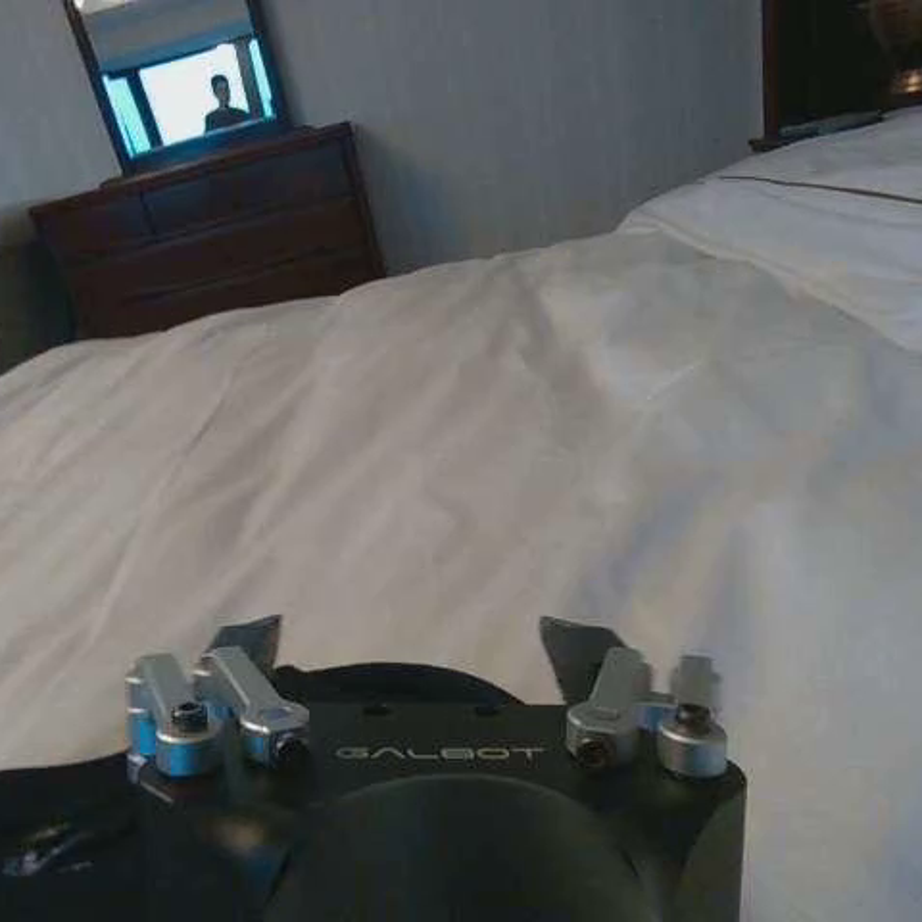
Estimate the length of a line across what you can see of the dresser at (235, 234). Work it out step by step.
Actual size ≈ 110.7 cm
Endpoints: (66, 283), (366, 198)
Apparent size = √((366 − 66)² + (283 − 198)²) = 312 px
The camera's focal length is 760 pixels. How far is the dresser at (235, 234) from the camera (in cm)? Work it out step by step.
Distance = focal length × actual size / apparent size = 760 × 110.7 / 312 = 269.7 cm
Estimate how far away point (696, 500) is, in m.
0.423
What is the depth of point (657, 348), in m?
0.618
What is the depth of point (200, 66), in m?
2.789
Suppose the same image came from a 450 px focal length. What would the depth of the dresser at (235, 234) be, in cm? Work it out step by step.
Distance = focal length × actual size / apparent size = 450 × 110.7 / 312 = 159.7 cm
